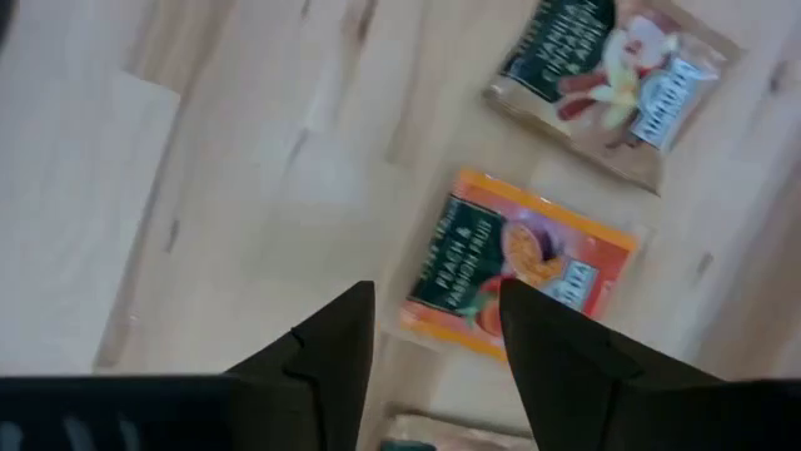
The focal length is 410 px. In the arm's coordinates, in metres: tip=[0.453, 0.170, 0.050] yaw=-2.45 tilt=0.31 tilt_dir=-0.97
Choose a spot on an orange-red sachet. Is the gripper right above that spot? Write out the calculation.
Orange-red sachet: pixel (520, 266)
Where the gripper would land: (427, 275)
Error right in the image ≈ 0.035 m
Error up in the image ≈ 0.003 m
Image right, in the arm's axes = (cos(yaw), sin(yaw)) = (cos(-2.45), sin(-2.45)) = (-0.770, -0.638)
Image up, in the arm's axes = (-sin(yaw), cos(yaw)) = (0.638, -0.770)
Move = error right × image right + error up × image up = 0.035 × (-0.770, -0.638) + 0.003 × (0.638, -0.770) = (-0.025, -0.025) m
New position = tip + move = (0.453, 0.170) + (-0.025, -0.025) = (0.428, 0.145) m
Distance to move = √((-0.025)² + (-0.025)²) = 0.035 m
Lined up (within 0.02 m)? 0.035 ≥ 0.02, so no
